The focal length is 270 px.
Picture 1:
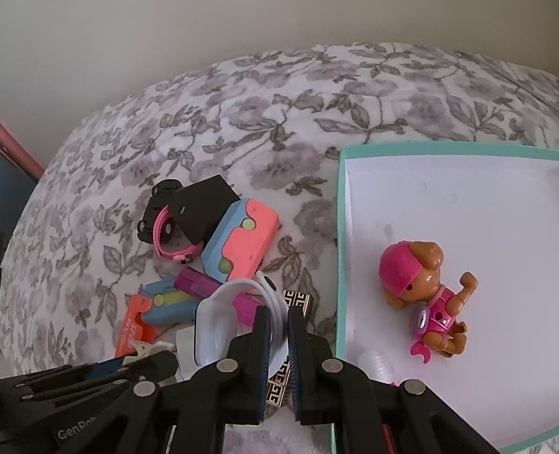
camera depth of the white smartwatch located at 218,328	0.12m
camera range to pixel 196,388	0.06m
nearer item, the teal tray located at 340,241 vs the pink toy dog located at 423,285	the pink toy dog
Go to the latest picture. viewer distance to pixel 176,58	0.49m
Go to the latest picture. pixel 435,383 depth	0.13m
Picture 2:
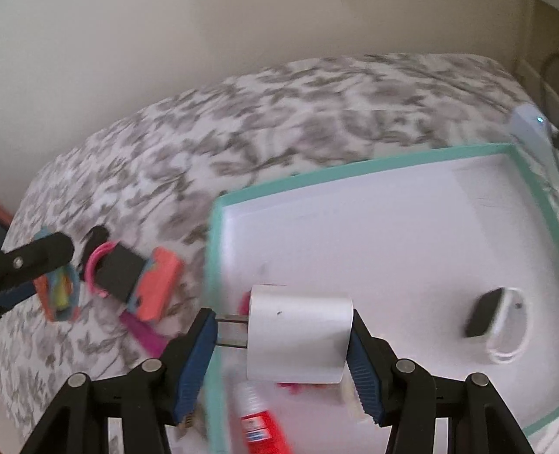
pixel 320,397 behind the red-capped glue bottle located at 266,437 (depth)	0.02m
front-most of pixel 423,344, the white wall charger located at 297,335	the white wall charger located at 297,335
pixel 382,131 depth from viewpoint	0.26m
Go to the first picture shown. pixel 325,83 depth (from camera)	0.32m
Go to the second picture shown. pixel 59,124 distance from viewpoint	0.53m
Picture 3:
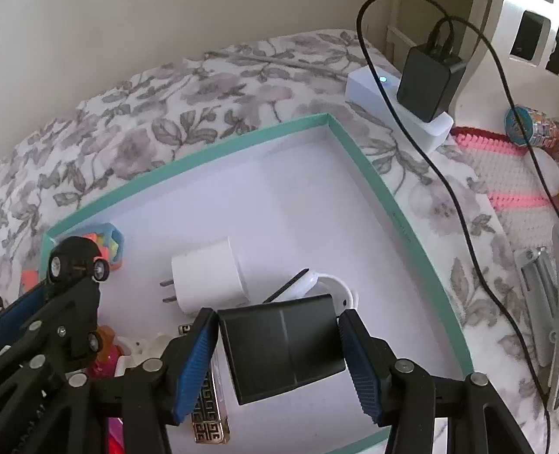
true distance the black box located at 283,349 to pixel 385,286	0.10m
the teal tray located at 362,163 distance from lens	0.19m
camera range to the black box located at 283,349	0.10m
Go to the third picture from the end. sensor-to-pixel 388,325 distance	0.16m
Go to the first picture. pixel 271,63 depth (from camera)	0.39m
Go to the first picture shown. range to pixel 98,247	0.29m
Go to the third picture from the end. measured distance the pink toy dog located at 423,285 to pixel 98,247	0.36m
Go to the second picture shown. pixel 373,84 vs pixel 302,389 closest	pixel 302,389
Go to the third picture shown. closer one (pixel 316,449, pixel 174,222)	pixel 316,449
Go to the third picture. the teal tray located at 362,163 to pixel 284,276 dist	0.10m
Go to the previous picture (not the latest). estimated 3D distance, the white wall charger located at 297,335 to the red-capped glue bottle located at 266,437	0.10m
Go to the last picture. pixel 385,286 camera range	0.17m
